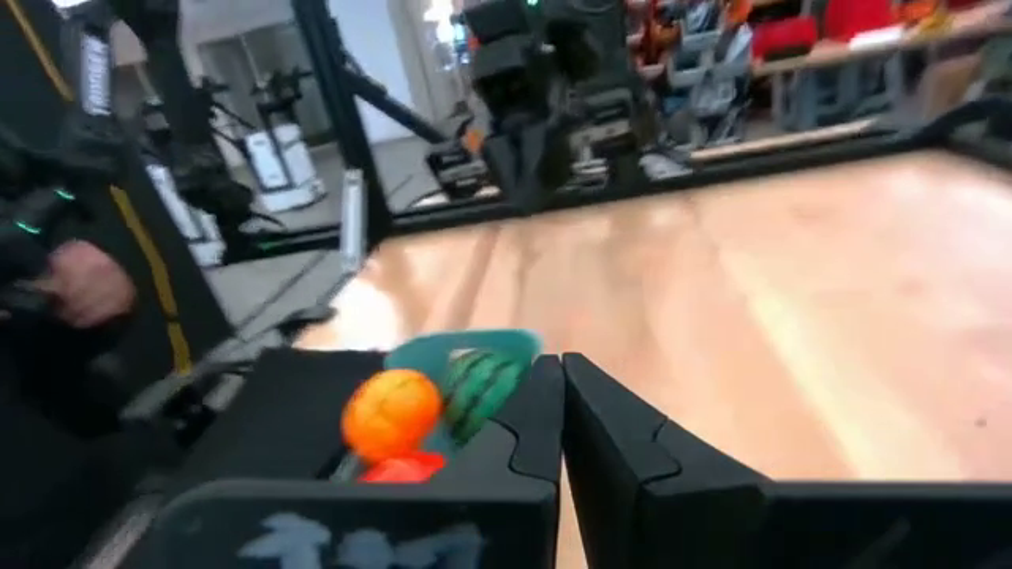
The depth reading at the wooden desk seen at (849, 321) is 36 cm.
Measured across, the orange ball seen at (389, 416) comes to 5 cm.
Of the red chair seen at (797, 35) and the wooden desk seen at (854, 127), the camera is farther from the red chair.
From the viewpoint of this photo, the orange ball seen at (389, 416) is 26 cm away.
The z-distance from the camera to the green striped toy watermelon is 29 cm.
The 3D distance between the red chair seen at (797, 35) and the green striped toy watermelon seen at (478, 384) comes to 239 cm.
